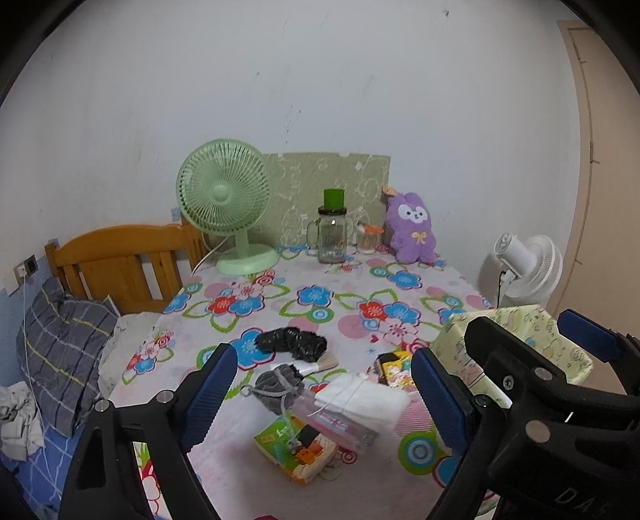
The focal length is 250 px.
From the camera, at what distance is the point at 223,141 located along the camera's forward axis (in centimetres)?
40.4

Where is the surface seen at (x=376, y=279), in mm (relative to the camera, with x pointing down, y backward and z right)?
(-1, -560, 124)

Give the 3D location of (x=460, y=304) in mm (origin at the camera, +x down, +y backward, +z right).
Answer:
(52, -461, 289)

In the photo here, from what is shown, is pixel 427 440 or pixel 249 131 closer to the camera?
pixel 427 440

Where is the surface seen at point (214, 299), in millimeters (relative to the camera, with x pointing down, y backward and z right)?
(42, -482, -228)

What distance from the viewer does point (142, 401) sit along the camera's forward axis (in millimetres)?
243

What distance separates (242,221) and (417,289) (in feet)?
1.344

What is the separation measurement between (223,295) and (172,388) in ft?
0.834

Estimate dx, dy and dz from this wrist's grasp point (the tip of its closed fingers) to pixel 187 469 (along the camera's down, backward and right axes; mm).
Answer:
(14, 89, -35)

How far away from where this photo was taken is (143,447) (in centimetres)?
18.4

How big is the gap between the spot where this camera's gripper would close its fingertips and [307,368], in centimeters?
20.3

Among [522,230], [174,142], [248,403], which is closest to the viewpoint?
[248,403]

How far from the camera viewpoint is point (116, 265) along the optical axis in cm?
67.8

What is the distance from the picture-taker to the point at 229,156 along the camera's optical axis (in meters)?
0.417

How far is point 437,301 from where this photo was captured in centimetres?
47.3

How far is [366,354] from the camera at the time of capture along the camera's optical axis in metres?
0.352

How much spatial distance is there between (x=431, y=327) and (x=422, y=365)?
1.125 ft

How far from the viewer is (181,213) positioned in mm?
647

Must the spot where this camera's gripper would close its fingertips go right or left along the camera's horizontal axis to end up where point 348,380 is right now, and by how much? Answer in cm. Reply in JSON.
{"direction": "right", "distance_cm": 2.9}

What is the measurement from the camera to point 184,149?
0.572 metres

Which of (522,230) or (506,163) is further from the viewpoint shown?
(522,230)

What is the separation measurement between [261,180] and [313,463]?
0.481 metres

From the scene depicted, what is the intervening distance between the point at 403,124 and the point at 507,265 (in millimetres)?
574

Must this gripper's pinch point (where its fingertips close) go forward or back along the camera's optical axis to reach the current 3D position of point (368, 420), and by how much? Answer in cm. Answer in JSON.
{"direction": "forward", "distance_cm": 7.0}

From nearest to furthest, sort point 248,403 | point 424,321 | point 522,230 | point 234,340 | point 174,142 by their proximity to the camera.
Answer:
1. point 248,403
2. point 234,340
3. point 424,321
4. point 174,142
5. point 522,230

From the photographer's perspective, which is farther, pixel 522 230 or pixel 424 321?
pixel 522 230

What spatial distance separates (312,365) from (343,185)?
1.753ft
